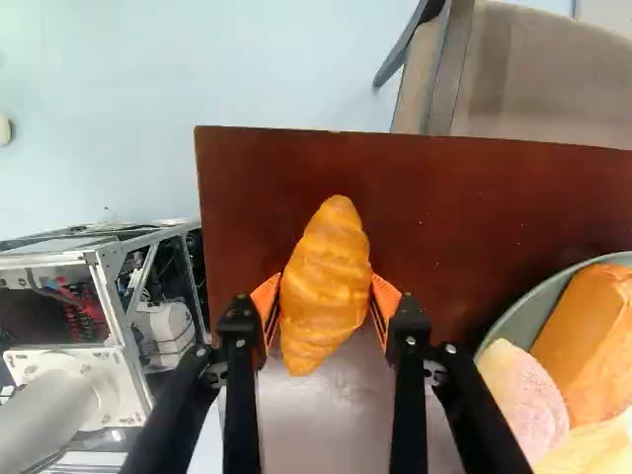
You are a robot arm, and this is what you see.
Between the spot at (509, 88) and the croissant at (328, 281), the lens is nearest to the croissant at (328, 281).
Looking at the plate at (513, 320) and the spot at (178, 230), what sits nearer the lens is the plate at (513, 320).
Depth-wise, of the dark table at (425, 211) and the spot at (95, 195), the nearer is the dark table at (425, 211).
The plate at (513, 320) and the spot at (583, 335) sit about 45 mm from each other.
The photo places the spot at (505, 177) at a depth of 184 mm.
